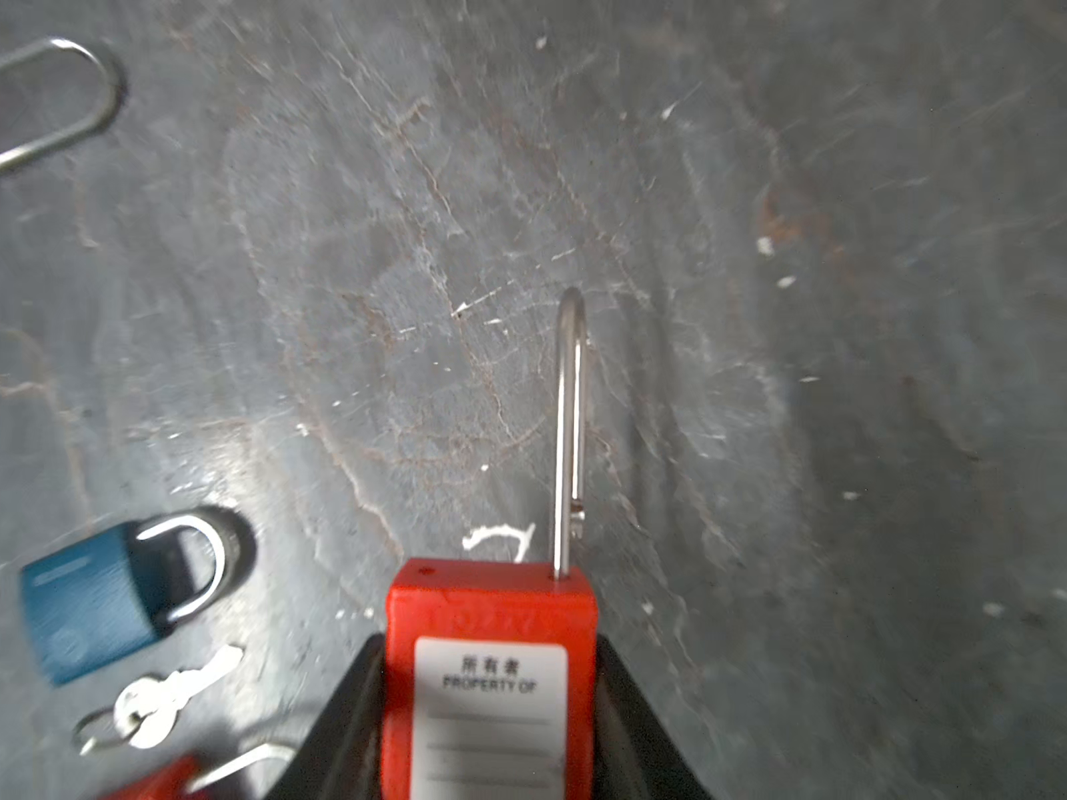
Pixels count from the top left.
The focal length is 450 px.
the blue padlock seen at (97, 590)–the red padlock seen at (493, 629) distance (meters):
0.137
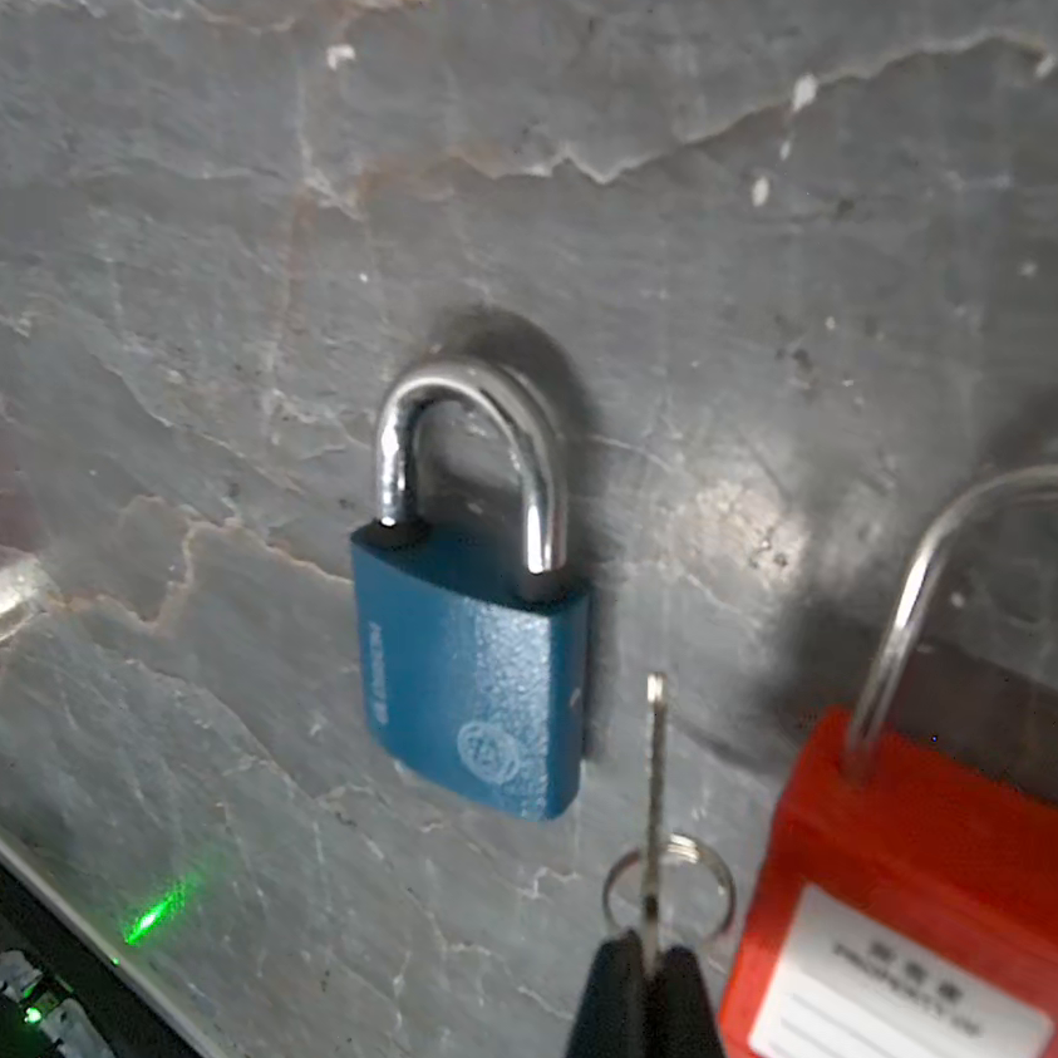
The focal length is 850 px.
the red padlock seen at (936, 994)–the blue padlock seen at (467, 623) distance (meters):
0.070
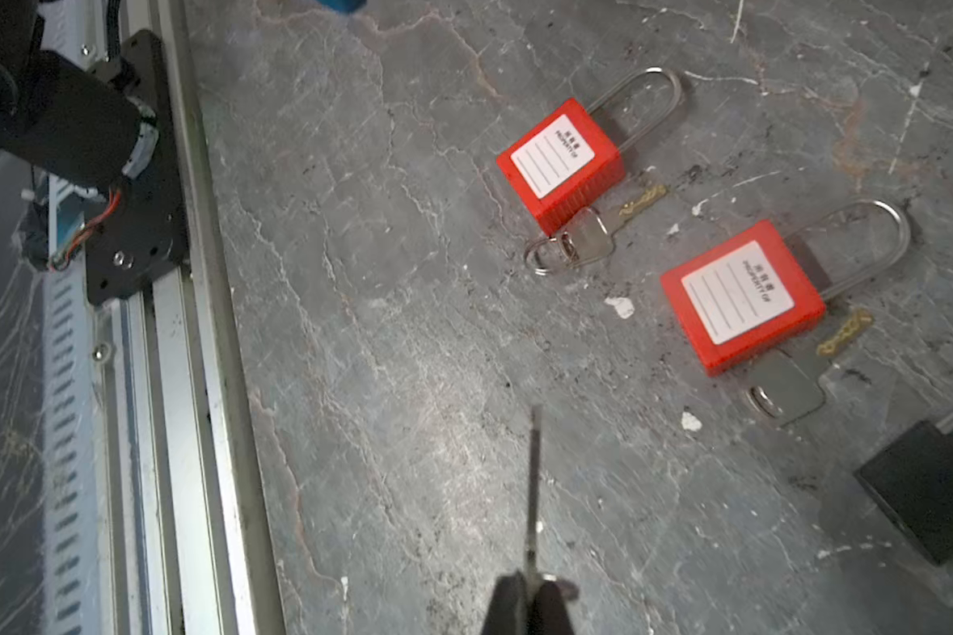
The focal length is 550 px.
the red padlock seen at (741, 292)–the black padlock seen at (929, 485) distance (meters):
0.079
